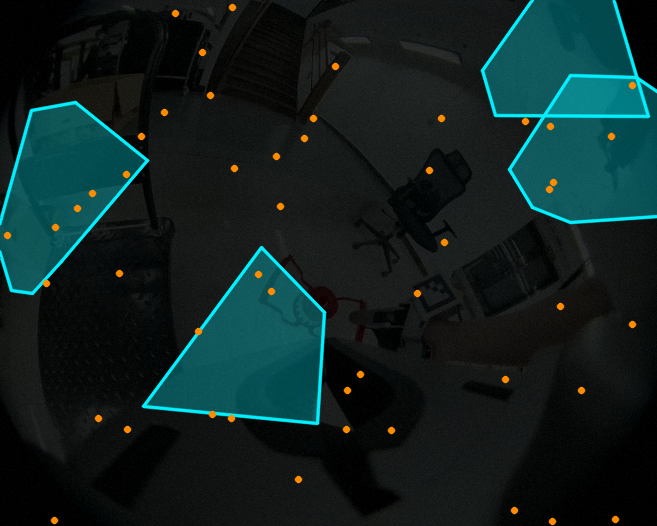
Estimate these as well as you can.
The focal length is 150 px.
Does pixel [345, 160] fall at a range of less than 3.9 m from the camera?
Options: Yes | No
Yes
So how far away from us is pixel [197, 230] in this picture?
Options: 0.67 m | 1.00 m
0.67 m
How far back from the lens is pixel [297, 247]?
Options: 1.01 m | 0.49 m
1.01 m
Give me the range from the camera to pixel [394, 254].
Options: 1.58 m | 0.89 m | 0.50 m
1.58 m
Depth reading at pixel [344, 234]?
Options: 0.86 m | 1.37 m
1.37 m
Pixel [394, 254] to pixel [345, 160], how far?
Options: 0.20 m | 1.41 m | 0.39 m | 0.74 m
1.41 m
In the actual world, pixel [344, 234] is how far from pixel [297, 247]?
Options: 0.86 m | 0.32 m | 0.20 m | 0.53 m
0.53 m
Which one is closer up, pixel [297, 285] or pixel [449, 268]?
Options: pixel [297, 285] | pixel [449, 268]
pixel [297, 285]
